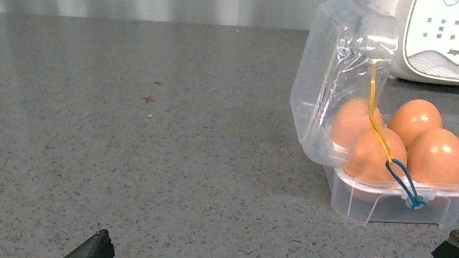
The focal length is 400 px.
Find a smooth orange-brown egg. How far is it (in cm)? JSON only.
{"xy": [436, 155], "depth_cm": 25.2}
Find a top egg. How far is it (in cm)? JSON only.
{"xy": [345, 134], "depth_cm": 24.8}
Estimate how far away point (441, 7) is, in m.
0.434
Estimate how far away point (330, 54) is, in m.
0.220
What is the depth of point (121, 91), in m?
0.449
